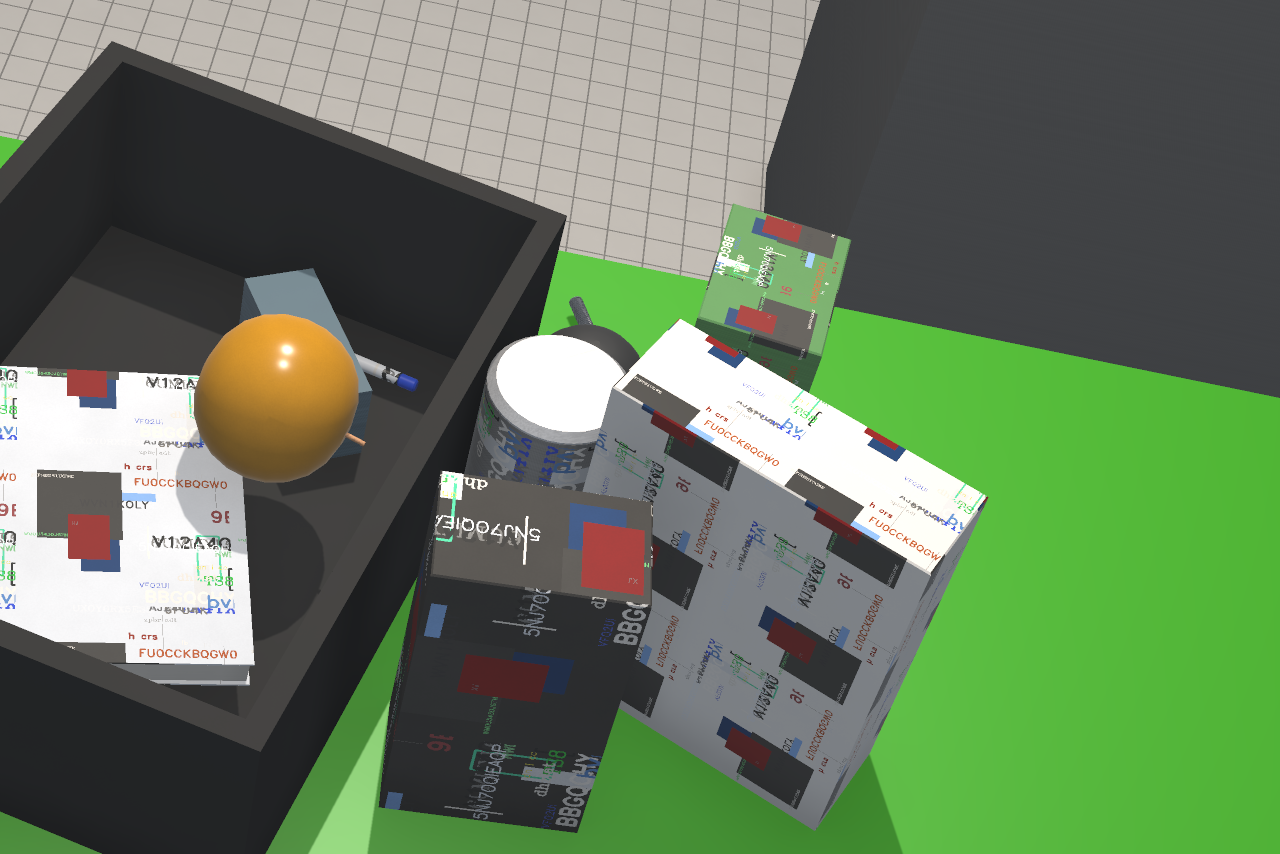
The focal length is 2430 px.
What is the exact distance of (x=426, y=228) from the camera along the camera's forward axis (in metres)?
1.285

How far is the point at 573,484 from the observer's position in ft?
3.927

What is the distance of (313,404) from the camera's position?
45.28 inches

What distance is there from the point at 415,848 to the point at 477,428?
0.701 feet

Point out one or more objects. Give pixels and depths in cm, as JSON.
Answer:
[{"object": "box", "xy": [516, 651], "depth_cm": 104.9}]

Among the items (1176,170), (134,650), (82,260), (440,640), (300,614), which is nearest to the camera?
(440,640)

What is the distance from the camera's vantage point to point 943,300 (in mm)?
2185

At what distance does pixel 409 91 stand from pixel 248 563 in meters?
1.590

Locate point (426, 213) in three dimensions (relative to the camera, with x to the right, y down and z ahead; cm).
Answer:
(-11.2, -11.2, 127.9)

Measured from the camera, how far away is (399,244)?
4.262ft

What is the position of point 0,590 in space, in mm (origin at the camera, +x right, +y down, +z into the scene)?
(-294, 75, 1117)

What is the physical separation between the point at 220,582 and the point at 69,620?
0.074 meters

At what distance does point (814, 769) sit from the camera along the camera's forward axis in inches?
45.31

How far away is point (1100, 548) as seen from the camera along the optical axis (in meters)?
1.350

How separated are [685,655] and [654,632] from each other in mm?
18

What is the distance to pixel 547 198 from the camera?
2663 mm

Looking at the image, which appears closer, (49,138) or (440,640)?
(440,640)

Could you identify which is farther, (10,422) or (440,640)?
(10,422)
